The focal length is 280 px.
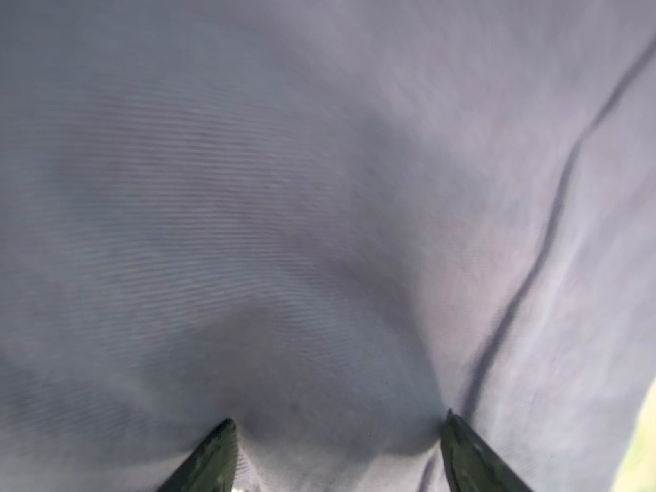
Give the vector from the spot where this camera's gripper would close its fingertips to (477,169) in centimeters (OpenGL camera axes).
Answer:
(4.9, 8.0, -0.4)

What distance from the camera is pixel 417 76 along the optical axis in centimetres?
9.3

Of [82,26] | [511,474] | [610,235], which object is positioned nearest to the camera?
[511,474]

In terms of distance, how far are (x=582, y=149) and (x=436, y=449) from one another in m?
0.130

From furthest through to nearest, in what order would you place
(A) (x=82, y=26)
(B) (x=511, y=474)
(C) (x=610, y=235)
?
(C) (x=610, y=235) → (A) (x=82, y=26) → (B) (x=511, y=474)

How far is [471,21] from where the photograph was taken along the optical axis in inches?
3.74

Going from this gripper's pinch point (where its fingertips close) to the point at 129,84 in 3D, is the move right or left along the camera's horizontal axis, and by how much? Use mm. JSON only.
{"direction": "left", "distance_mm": 63}

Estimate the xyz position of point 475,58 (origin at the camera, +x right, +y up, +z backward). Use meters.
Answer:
(0.052, 0.061, -0.096)

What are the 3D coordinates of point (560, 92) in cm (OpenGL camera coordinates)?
(8.8, 5.4, -10.1)

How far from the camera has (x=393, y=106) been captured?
93 millimetres

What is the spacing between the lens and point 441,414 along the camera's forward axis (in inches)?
4.51

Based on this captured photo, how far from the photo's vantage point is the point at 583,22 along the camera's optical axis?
0.103 meters

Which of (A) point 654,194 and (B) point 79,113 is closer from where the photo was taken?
(B) point 79,113

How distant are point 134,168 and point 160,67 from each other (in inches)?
1.14

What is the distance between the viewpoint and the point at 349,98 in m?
0.092

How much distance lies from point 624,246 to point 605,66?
68 mm

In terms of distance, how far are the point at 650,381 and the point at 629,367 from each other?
2.7 centimetres

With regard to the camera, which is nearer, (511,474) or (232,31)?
(511,474)

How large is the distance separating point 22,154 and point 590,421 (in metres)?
0.246

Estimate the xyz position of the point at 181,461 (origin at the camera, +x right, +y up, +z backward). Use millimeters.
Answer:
(-54, -74, -101)

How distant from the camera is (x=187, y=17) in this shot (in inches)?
3.39

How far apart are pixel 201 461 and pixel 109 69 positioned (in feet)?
0.343

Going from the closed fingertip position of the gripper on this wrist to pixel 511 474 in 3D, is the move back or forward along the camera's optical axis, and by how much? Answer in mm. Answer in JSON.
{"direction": "back", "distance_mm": 32}

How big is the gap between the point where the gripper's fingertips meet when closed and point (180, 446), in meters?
0.060

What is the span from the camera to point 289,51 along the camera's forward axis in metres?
0.090

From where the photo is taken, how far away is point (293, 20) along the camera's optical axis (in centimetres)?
8.9
